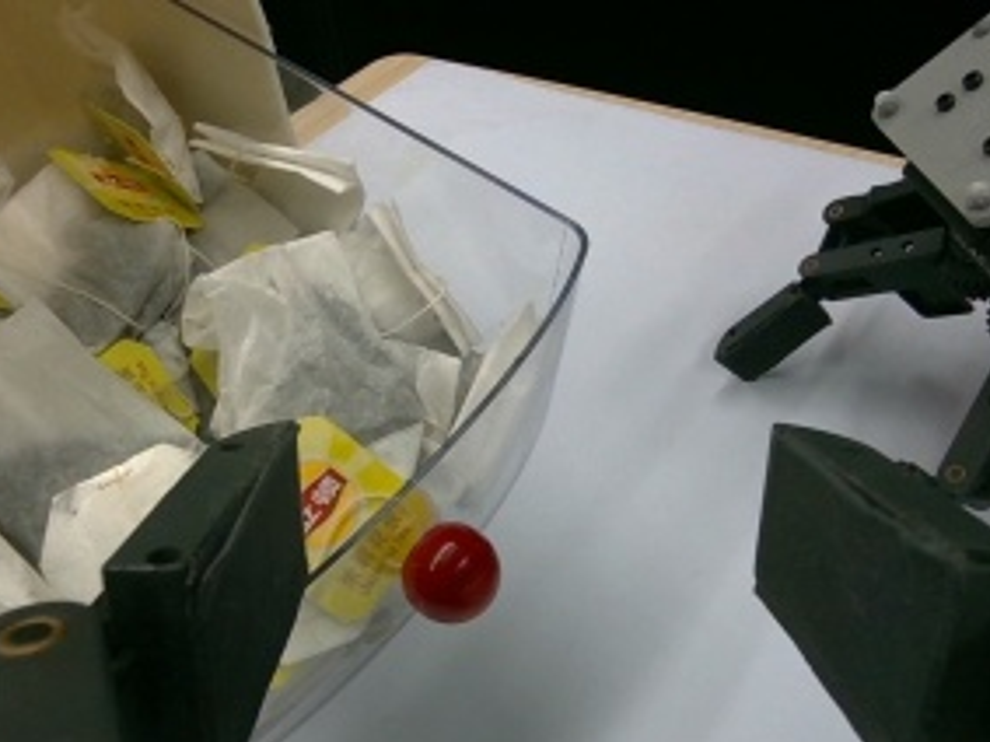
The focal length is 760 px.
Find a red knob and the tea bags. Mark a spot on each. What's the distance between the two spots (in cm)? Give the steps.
Red knob: pixel (453, 572), depth ~ 12.8 cm
Tea bags: pixel (64, 376), depth ~ 15.6 cm
Offset across the image ~ 8.8 cm
Depth offset = 15.6 - 12.8 = 2.8 cm
Distance = sqrt(offset across the image**2 + depth offset**2) = sqrt(8.8**2 + 2.8**2) = 9.2 cm
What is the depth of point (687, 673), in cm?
23.1
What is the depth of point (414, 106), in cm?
49.3
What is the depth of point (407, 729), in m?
0.230
